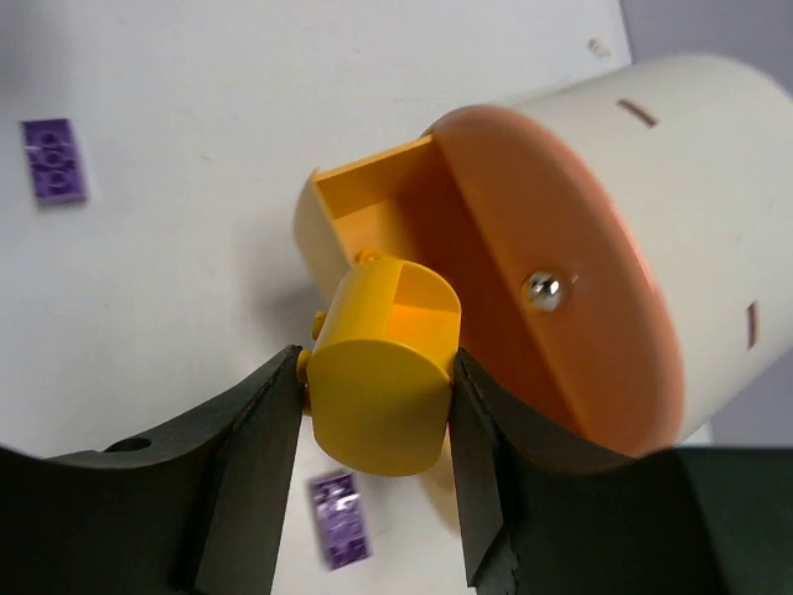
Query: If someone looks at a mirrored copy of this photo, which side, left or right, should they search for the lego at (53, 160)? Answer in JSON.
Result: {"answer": "right"}
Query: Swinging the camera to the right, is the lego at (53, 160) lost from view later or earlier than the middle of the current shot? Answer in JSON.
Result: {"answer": "earlier"}
